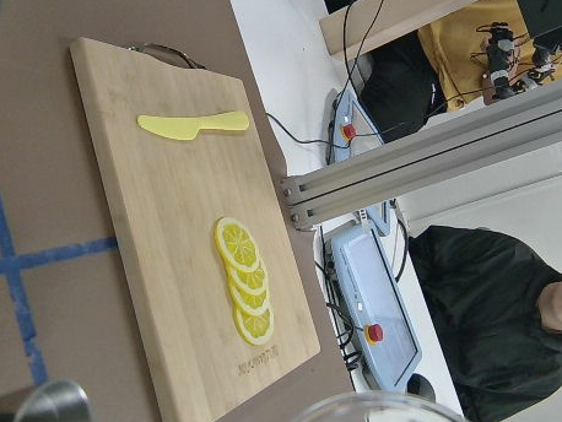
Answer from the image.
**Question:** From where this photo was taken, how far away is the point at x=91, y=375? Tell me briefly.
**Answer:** Roughly 16.1 inches.

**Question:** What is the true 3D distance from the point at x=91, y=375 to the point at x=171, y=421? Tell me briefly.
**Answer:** Roughly 2.9 inches.

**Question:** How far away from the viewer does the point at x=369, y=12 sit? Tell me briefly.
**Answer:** 50.2 inches, roughly.

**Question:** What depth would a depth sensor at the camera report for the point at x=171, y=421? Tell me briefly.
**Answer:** I'd say 17.5 inches.

